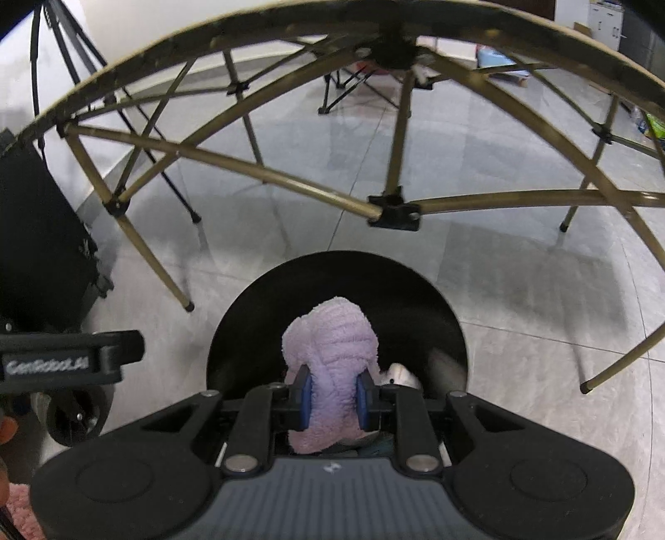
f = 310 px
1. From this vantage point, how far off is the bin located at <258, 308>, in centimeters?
approx. 30.4 cm
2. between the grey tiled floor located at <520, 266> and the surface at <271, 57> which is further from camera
the surface at <271, 57>
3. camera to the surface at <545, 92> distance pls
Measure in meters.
approx. 1.177 m
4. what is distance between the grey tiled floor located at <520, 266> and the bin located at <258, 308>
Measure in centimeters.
approx. 56.8 cm
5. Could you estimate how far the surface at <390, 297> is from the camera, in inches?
approx. 12.6 in
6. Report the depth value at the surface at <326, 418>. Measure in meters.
approx. 0.126 m
